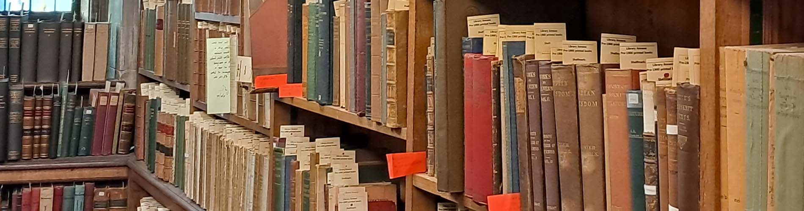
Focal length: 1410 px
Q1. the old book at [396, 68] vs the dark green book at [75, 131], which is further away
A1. The dark green book

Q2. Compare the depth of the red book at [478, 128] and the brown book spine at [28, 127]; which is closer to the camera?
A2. The red book

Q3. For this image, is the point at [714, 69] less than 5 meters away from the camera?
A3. Yes

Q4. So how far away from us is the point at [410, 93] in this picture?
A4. 2.68 meters

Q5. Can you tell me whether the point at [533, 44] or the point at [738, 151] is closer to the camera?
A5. The point at [738, 151]

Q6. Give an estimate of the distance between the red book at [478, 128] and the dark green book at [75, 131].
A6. 2.80 meters

